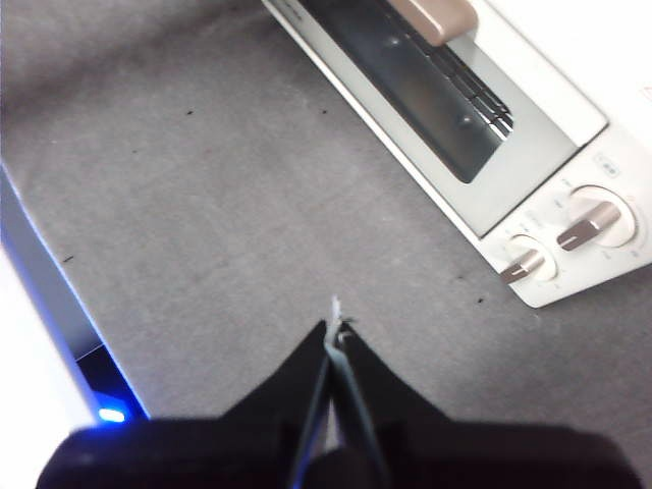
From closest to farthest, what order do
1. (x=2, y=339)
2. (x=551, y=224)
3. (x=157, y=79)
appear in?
1. (x=551, y=224)
2. (x=2, y=339)
3. (x=157, y=79)

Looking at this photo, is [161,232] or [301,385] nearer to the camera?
[301,385]

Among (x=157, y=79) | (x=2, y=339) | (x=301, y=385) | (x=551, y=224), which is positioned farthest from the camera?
(x=157, y=79)

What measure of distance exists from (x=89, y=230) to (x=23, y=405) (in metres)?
0.134

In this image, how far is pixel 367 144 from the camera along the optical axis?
411 millimetres

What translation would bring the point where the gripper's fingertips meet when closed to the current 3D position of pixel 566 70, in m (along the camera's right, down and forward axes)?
(0.104, -0.103, 0.073)

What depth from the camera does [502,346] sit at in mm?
363

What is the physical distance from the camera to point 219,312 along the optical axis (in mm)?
355

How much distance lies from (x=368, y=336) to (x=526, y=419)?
13.2 centimetres

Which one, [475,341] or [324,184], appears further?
[324,184]

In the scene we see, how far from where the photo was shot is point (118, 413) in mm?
330

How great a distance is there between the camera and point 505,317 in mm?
370

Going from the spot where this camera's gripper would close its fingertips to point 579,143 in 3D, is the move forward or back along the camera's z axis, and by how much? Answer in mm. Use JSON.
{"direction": "forward", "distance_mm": 89}

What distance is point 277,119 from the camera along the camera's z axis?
16.20 inches

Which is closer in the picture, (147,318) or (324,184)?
(147,318)

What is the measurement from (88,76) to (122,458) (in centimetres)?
44.2

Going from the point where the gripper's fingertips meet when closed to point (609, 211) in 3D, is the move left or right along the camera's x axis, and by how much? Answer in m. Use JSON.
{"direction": "right", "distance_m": 0.133}

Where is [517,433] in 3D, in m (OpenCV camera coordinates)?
(0.023, 0.024, 0.057)

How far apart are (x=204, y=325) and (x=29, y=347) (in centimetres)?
12.5

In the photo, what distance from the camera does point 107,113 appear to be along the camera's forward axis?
400mm

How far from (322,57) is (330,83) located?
36mm

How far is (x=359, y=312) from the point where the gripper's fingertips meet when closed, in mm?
232

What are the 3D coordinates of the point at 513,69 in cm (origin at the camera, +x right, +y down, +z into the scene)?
(8.8, -8.5, 22.6)

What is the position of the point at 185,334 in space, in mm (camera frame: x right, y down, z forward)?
(-112, 69, 348)

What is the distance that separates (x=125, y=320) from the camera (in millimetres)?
347

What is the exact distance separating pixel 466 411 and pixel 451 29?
26.4 cm

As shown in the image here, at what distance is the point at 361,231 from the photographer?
384mm
